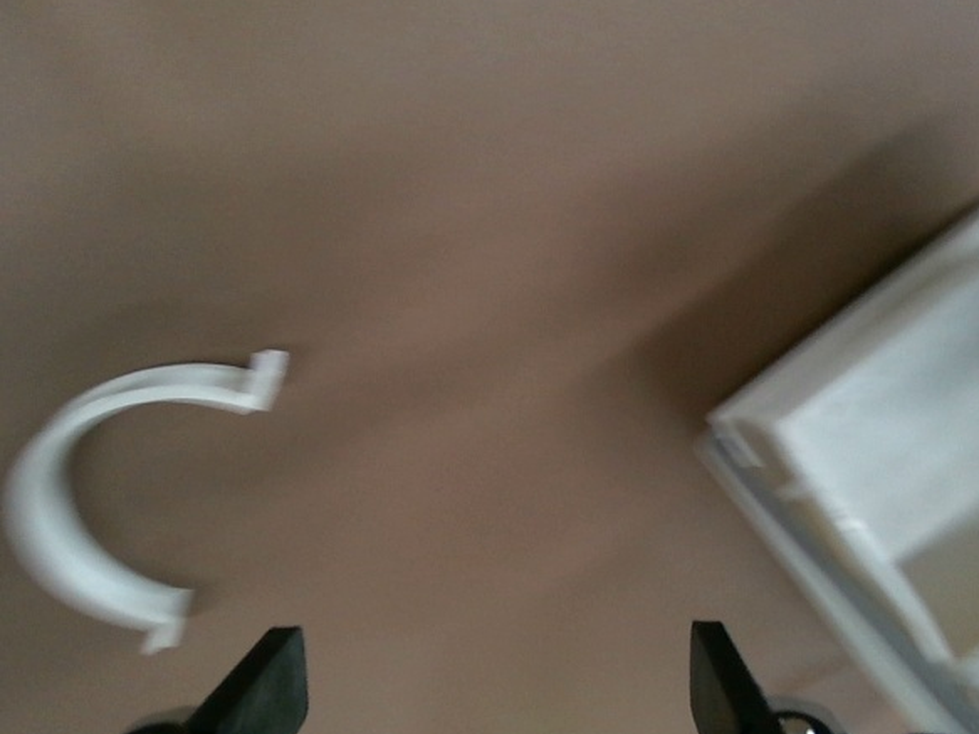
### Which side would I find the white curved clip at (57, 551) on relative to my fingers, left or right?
left

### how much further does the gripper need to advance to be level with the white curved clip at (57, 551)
7.3 in

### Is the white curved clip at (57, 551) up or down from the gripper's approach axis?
down

